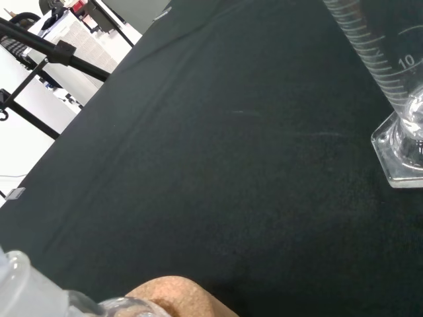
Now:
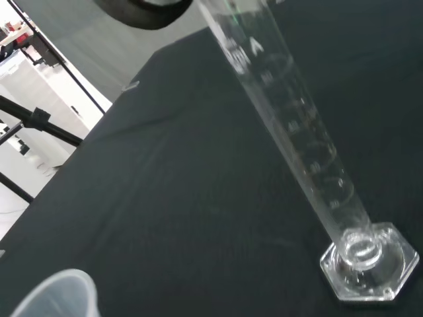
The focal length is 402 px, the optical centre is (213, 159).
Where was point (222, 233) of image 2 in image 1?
[245, 139]
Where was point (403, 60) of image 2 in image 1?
out of view
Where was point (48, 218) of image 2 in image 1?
[68, 152]
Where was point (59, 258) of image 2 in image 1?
[70, 189]
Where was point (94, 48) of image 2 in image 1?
out of view
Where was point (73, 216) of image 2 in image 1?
[90, 146]
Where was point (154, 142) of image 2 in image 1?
[178, 59]
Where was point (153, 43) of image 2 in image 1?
out of view
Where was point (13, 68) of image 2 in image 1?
[64, 30]
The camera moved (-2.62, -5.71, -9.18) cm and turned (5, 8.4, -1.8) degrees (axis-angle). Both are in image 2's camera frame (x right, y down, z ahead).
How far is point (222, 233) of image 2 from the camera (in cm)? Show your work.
Same point in image 1: (245, 139)
Lens distortion: small
Without the rotation = (245, 139) rotated by (-5, -8.4, 1.8) degrees = (186, 174)
Shift in y = 174 - 233 = -59 px
Pixels from centre = 174 - 159 = 15 px
Depth = (focal length · move down - pixels from centre · move ahead) / shift = (402 · (-5.71) - 15 · (-9.18)) / (-59) = (-2295.42 - (-137.7)) / (-59) = -2157.72 / (-59) = 36.6 cm
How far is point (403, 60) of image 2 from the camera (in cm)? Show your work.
Same point in image 1: out of view, so can't triangulate
Estimated depth ≈ 41.7 cm
